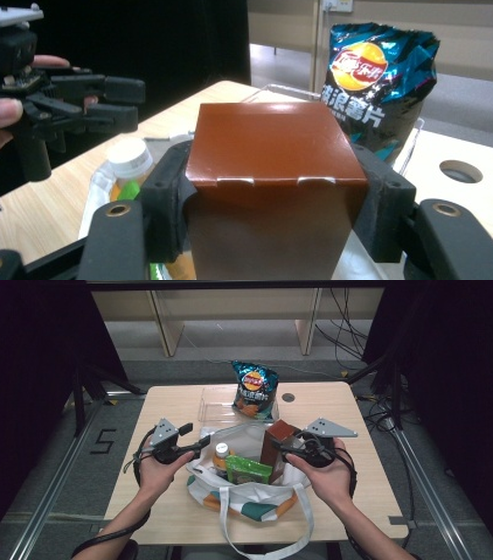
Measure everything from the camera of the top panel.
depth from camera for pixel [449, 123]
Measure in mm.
1539

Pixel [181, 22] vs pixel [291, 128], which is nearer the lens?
pixel [291, 128]

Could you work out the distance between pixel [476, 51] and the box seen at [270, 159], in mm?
1590

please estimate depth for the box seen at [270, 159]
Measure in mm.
79

